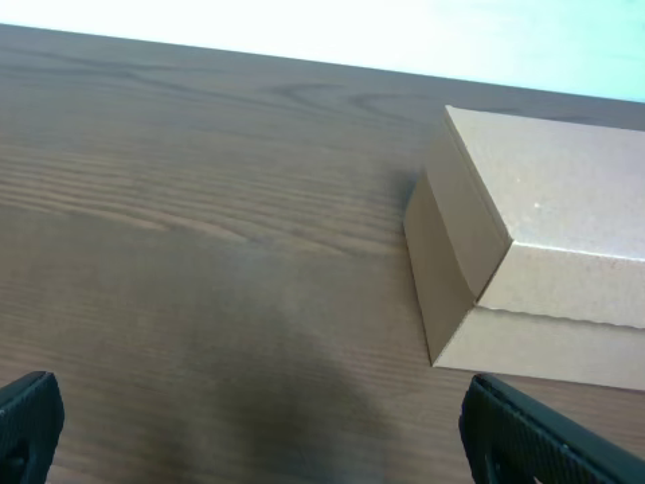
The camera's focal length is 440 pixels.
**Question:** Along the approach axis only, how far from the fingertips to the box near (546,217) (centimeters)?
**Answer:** 11.4 cm

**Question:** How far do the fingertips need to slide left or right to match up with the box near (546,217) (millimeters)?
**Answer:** 133 mm right

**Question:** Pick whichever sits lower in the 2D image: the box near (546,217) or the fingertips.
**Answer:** the fingertips

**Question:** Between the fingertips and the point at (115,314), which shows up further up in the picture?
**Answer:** the point at (115,314)

